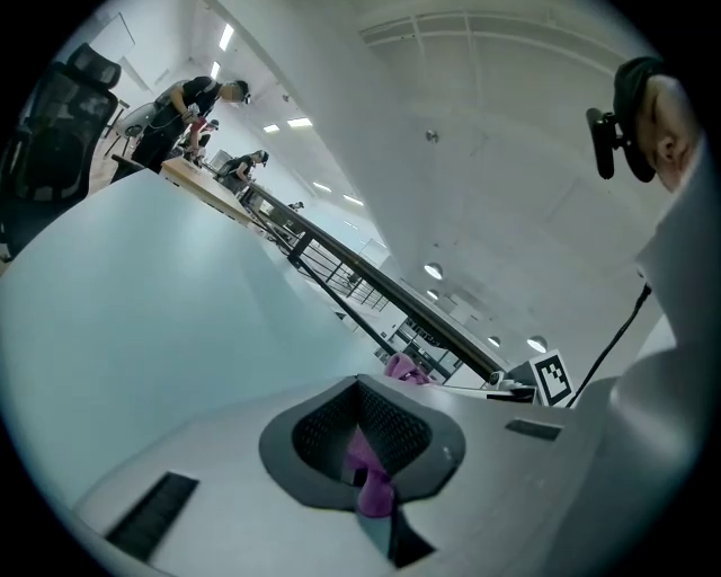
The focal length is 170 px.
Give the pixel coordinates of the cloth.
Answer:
(402,367)

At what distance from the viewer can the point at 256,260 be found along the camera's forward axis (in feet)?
1.880

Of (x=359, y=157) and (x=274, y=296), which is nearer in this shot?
(x=274, y=296)

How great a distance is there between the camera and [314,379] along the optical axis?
292 millimetres

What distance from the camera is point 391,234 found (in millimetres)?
4957

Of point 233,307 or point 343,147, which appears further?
point 343,147

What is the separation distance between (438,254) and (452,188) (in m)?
2.157

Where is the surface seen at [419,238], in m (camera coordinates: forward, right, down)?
(4.571, 1.694, -1.395)

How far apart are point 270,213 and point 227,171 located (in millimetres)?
1022

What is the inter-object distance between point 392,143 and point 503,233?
2.696 metres

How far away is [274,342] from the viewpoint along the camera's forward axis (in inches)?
11.85

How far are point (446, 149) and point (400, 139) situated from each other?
78.8 centimetres

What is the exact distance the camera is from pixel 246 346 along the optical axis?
236mm

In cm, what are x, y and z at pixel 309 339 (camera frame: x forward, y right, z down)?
(40.2, -12.6, 13.0)

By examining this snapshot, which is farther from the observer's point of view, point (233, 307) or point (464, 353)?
point (464, 353)

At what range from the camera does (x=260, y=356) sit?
0.243 meters

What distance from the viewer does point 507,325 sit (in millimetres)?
4649

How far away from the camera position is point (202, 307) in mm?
221
